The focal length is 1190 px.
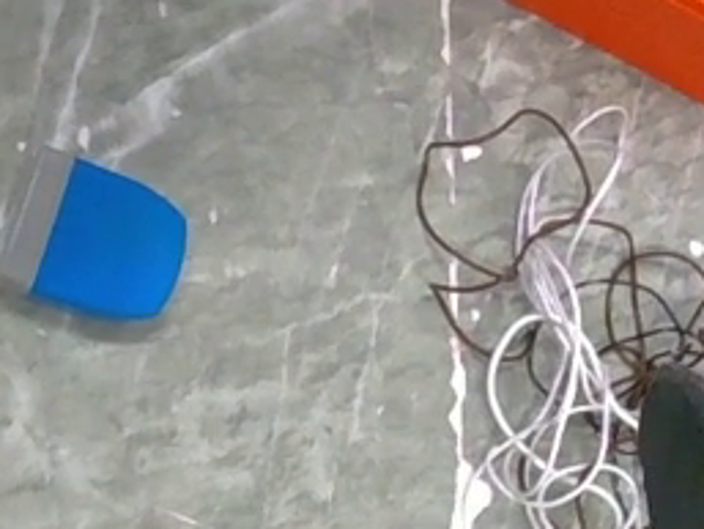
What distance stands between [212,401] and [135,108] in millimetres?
98

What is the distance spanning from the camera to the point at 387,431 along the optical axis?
0.413 metres

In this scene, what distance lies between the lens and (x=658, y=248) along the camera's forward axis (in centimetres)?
47.5

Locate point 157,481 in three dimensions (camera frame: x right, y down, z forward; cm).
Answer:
(-6.1, 6.8, 37.4)

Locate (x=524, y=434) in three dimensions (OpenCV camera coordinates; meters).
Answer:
(0.063, 0.062, 0.435)

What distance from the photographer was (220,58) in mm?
399

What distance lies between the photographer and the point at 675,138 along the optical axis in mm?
488

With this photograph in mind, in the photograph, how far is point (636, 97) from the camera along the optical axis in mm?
481

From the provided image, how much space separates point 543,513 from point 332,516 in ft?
0.281

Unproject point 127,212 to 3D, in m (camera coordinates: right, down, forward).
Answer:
(-0.068, -0.016, 0.357)

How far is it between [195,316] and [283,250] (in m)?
0.039

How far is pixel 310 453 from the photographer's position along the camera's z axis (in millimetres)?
398

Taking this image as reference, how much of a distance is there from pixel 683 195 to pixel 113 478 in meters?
0.259

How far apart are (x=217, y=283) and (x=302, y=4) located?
10.5 cm

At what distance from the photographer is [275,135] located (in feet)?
1.328

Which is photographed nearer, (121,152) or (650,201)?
(121,152)

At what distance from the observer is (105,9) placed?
0.382 meters

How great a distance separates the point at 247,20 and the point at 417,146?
3.03 inches

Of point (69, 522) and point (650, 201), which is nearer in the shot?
point (69, 522)

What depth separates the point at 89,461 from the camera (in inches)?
14.37
